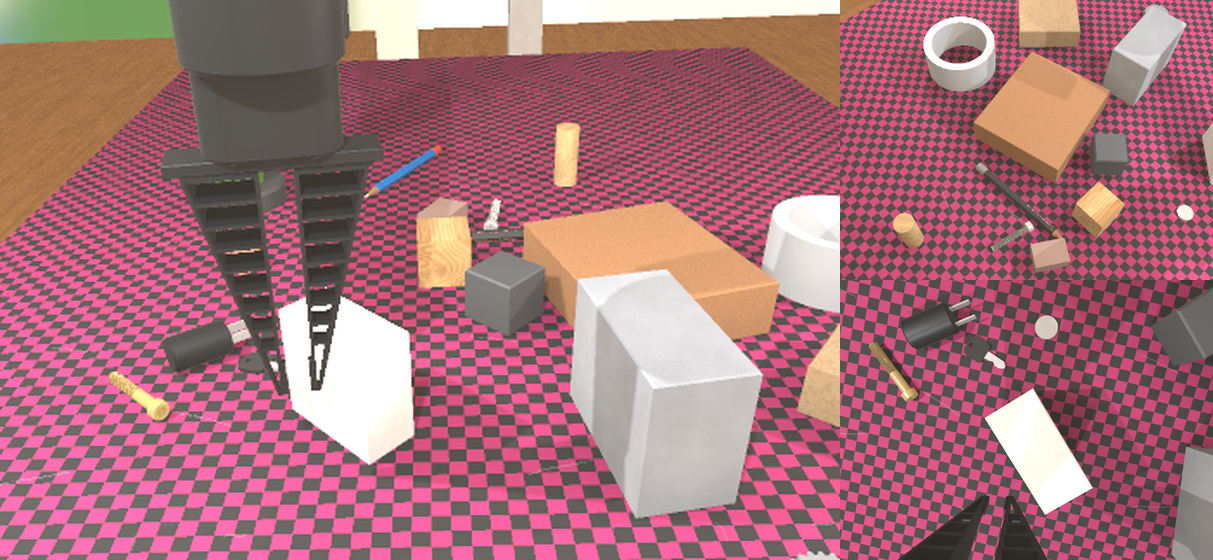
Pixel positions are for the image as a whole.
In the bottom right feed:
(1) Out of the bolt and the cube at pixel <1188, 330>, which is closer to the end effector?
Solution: bolt
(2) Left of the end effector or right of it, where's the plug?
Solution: left
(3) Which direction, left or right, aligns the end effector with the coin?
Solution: right
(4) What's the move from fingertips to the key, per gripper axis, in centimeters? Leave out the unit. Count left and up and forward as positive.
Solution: (+1.9, +10.9, +5.4)
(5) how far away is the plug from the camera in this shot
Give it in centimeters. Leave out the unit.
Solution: 18.7
